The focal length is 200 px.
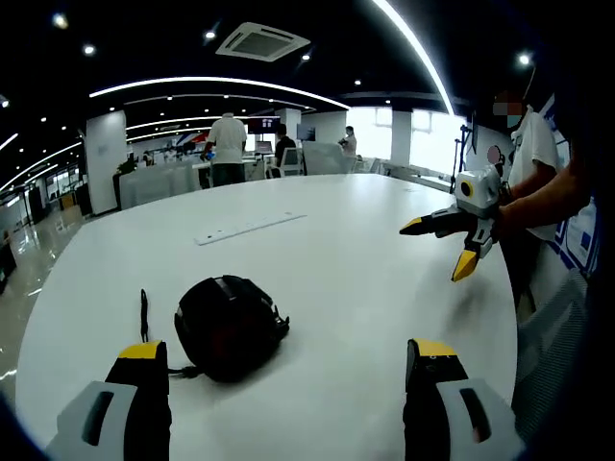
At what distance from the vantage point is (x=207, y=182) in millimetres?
3474

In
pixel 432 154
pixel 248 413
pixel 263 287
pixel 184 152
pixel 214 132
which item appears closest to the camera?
pixel 248 413

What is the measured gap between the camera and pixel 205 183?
344.4 cm

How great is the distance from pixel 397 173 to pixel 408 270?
17.692 ft

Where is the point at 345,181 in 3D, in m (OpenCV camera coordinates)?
(0.286, -0.373, 1.141)

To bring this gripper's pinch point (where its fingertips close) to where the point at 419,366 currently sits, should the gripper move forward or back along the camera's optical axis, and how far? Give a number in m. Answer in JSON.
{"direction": "back", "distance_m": 0.045}

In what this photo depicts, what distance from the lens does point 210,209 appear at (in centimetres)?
58.9

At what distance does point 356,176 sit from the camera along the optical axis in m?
1.427

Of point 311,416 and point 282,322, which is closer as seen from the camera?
point 311,416

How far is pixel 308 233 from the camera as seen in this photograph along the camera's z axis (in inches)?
17.34

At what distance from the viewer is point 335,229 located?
1.545 feet

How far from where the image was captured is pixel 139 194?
82.3 centimetres

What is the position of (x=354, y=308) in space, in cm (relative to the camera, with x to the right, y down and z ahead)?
(7.2, 8.2, 24.1)

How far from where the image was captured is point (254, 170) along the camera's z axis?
3.736 metres

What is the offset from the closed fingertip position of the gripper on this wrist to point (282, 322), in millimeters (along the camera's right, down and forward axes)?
(-20, 25, 90)

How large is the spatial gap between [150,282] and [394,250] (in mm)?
455

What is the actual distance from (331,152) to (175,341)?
172.0 centimetres

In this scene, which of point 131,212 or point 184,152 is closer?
point 131,212

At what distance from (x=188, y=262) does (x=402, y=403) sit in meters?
0.366

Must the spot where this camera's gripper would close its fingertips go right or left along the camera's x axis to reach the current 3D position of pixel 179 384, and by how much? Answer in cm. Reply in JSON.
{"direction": "left", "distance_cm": 11.4}

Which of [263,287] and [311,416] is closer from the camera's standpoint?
[311,416]

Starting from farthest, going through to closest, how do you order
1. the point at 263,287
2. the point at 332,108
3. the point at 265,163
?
1. the point at 332,108
2. the point at 265,163
3. the point at 263,287

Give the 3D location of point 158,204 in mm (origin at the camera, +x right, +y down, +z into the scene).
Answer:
(-572, -165, 685)

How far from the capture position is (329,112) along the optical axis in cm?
612.8

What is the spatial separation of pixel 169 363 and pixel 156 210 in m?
0.633

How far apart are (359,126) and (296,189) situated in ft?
21.104

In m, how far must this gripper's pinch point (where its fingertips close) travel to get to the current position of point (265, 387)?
0.082
